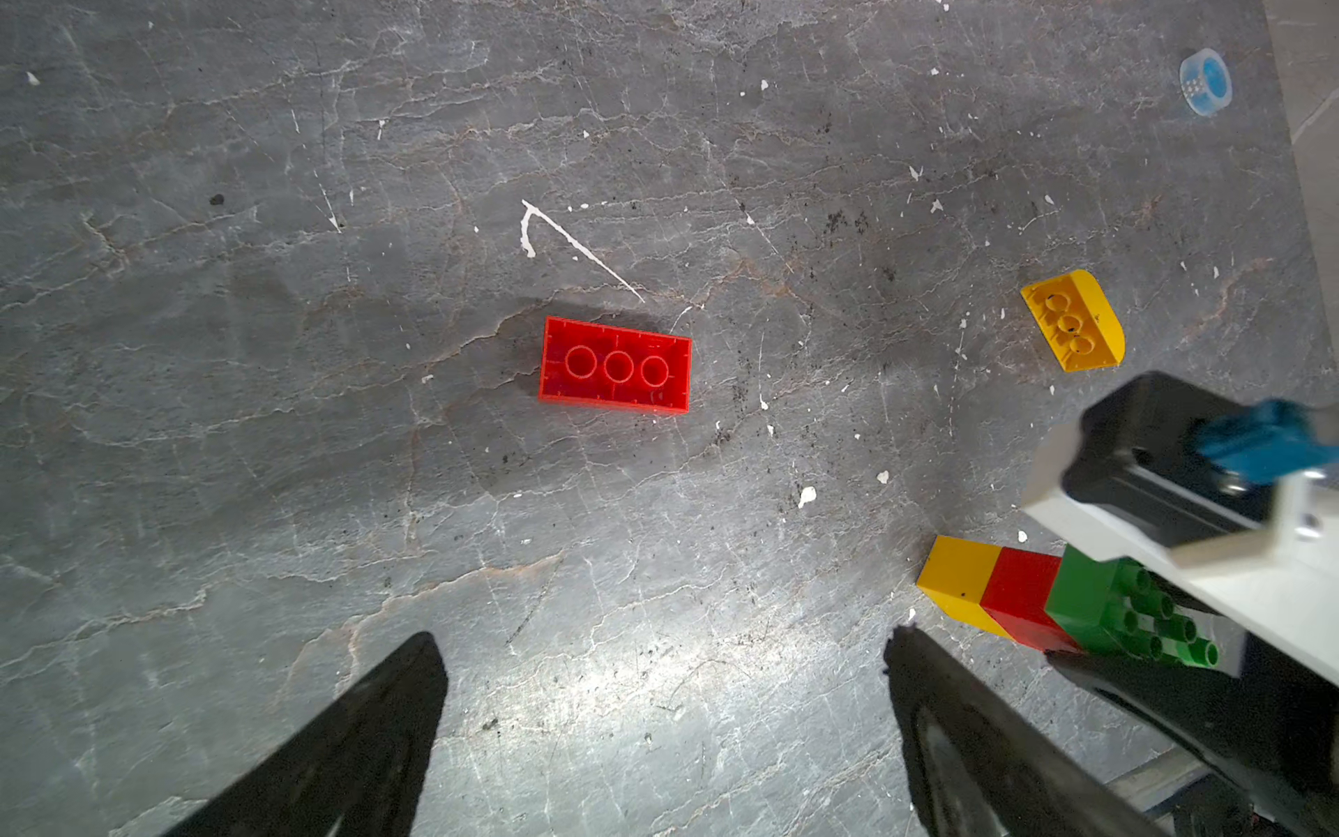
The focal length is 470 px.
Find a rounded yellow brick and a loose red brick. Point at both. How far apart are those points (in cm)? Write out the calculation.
Rounded yellow brick: at (1072, 322), depth ~ 30.6 cm
Loose red brick: at (616, 365), depth ~ 20.2 cm
Gap across the image ~ 28.9 cm
Depth gap = 30.6 - 20.2 = 10.4 cm
Total distance = sqrt(gap across the image**2 + depth gap**2) = sqrt(28.9**2 + 10.4**2) = 30.7 cm
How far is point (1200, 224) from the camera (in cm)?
40.1
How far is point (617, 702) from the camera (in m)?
0.205
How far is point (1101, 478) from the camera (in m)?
0.123
